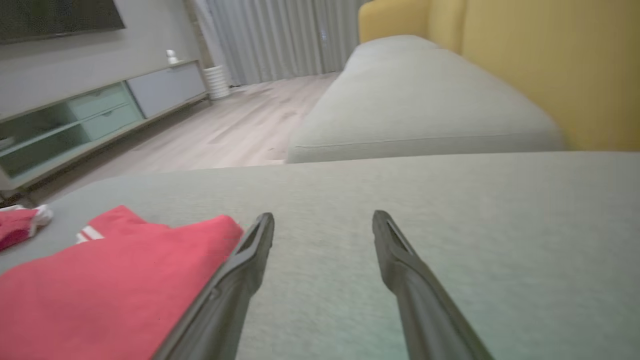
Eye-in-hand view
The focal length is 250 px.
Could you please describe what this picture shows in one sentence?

A gripper's two dark fingers reach over a pale grey-green sofa seat with red fabric items on it, in a living room with a low cabinet, a wall-mounted screen and grey curtains.

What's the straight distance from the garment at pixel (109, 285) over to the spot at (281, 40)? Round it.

3.8 meters

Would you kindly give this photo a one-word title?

Sofa

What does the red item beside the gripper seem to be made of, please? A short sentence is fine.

It seems to be made of soft fabric.

